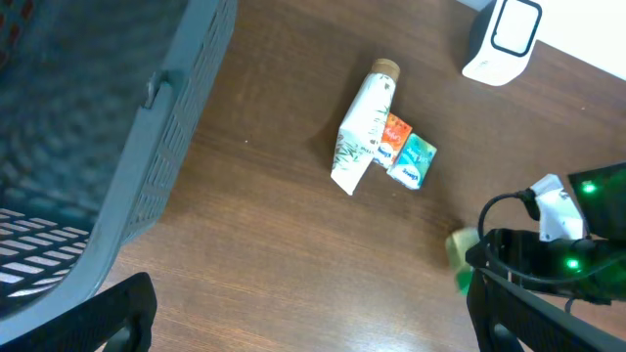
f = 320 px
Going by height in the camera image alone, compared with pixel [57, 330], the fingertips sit higher.
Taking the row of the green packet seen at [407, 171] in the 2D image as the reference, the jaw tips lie below it.
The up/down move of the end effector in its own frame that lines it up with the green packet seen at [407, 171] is 5.3 inches down.
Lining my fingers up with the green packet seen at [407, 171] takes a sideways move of 5.6 inches right.
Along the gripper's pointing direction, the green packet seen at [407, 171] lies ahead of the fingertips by 14.6 inches.
